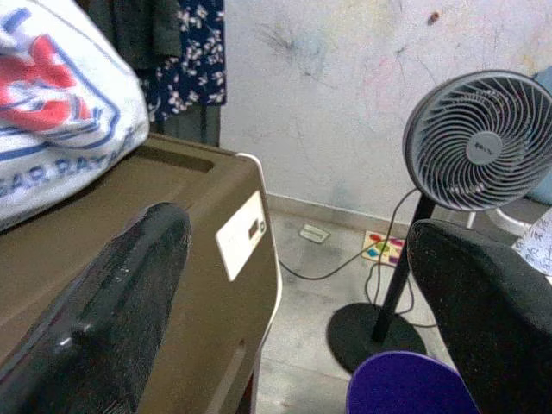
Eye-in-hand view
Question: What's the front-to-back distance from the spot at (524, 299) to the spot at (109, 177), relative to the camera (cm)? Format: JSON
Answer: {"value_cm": 29.1}

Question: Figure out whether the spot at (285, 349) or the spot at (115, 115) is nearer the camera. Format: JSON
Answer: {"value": "spot at (115, 115)"}

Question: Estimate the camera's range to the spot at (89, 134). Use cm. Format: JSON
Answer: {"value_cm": 28.0}

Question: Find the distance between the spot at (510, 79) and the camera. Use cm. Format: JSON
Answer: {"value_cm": 58.9}

